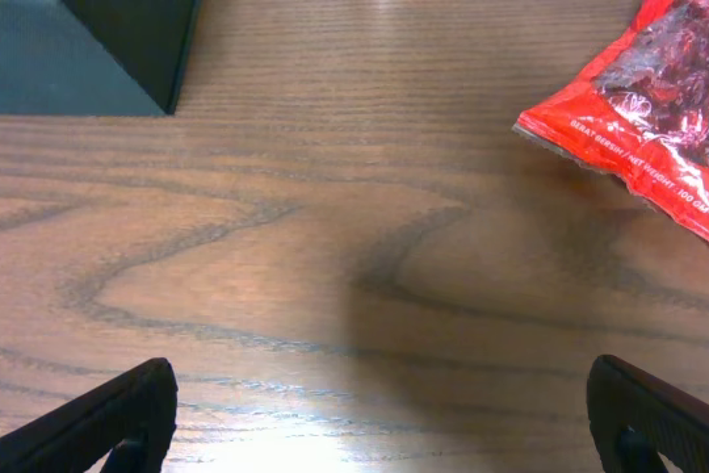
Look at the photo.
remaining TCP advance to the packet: 0.109 meters
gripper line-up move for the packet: right 0.123 meters and up 0.045 meters
